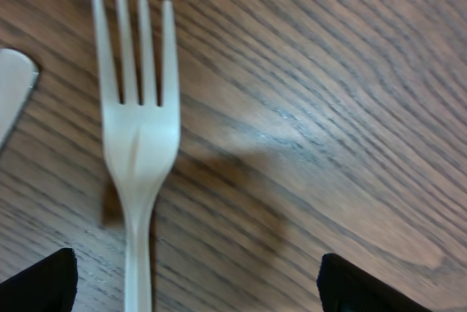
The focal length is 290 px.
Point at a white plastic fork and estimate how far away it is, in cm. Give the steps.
Position in the image: (140, 125)
Opposite edges: (105, 161), (175, 155)
Apparent size = √((175 - 105)² + (161 - 155)²) = 70 px
Real size ≈ 2.6 cm
Depth = focal length × real size / apparent size = 290 × 2.6 / 70 = 10.8 cm
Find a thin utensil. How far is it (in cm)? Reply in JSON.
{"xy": [12, 78], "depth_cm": 9.8}
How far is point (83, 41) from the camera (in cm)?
9.7
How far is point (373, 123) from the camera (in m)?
0.107
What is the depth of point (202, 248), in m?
0.115
